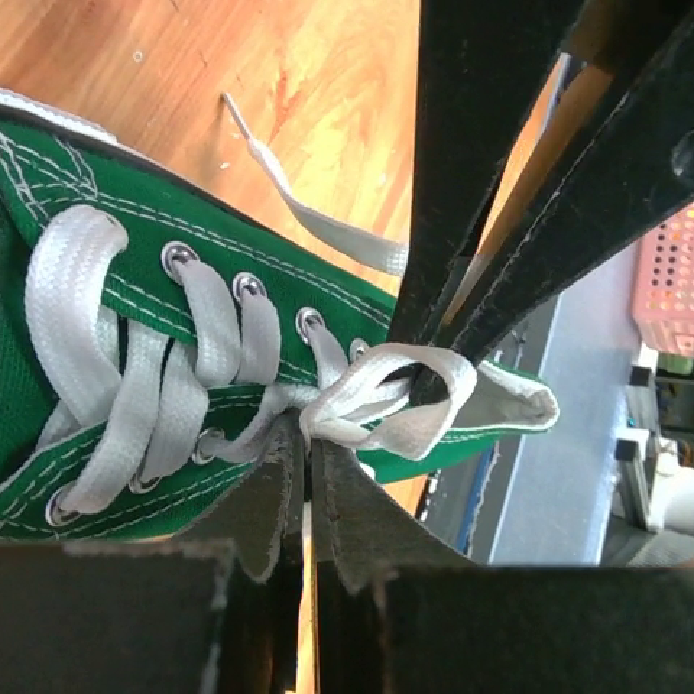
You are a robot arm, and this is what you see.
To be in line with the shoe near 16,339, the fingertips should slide 1.8 in to the left.
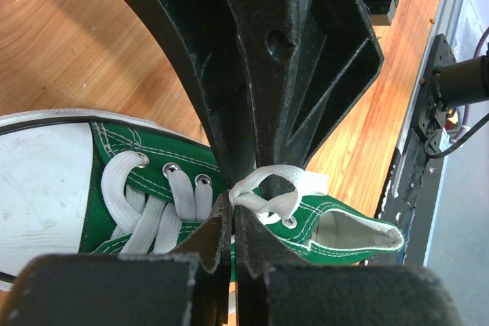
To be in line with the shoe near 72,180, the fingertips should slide 2.7 in to the left.
